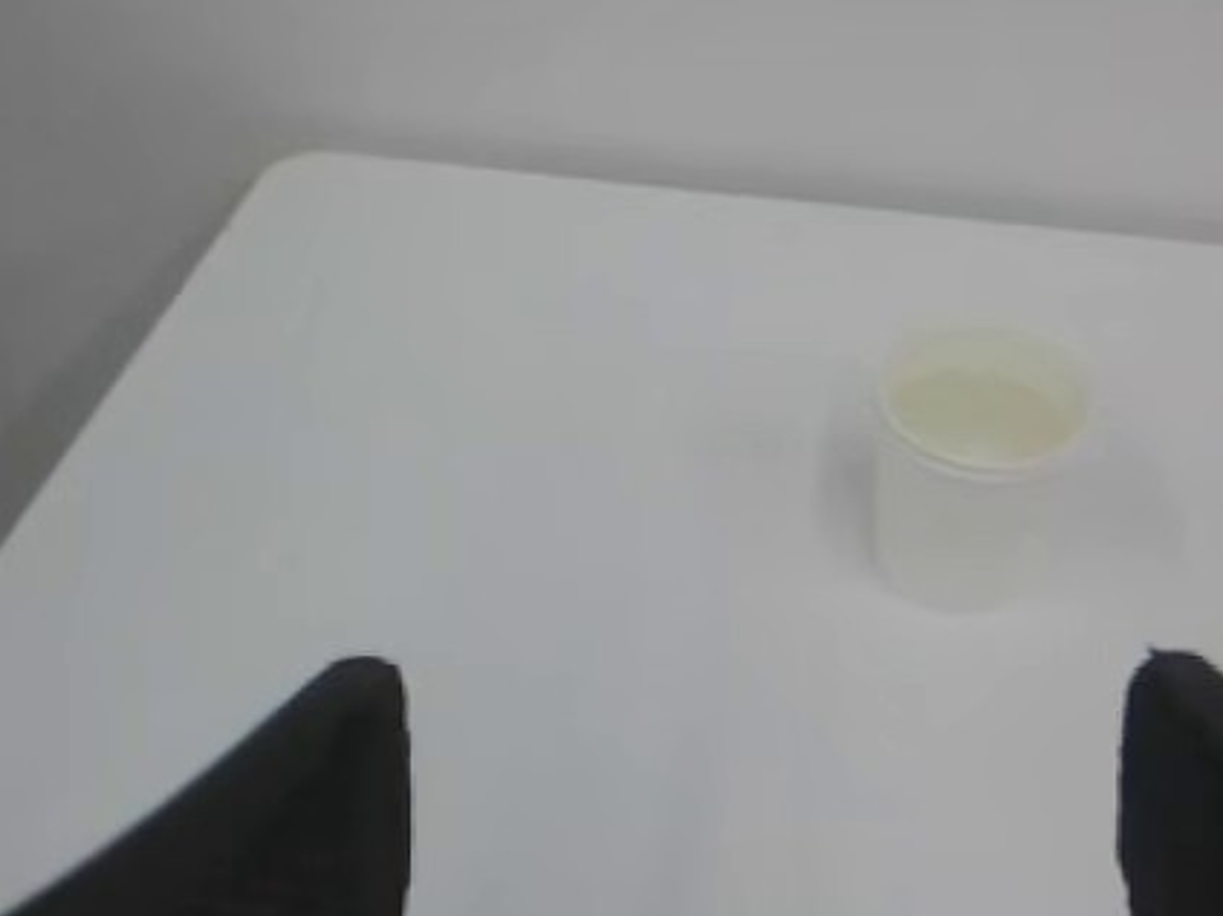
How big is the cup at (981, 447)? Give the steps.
Physical size ≈ 9.9 cm
Opposite edges: (976, 608), (985, 328)
Apparent size = sqrt((985 - 976)^2 + (608 - 328)^2) = 280 px
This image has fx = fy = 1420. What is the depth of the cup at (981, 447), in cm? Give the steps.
Distance = focal length * physical size / apparent size = 1420 * 9.9 / 280 = 50.2 cm
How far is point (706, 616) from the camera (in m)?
0.506
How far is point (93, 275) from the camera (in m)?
0.840
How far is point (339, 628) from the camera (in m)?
0.497
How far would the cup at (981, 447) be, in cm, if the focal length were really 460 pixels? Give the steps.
Distance = focal length * physical size / apparent size = 460 * 9.9 / 280 = 16.3 cm
